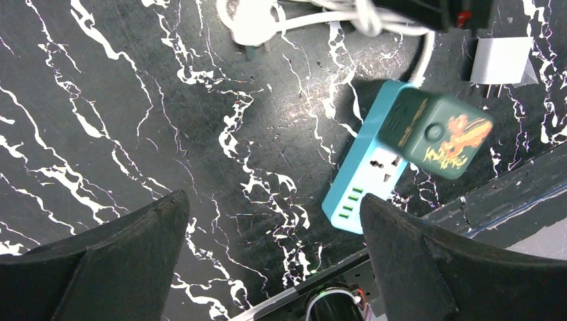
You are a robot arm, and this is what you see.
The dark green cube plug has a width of 7.6 centimeters.
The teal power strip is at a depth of 28.6 centimeters.
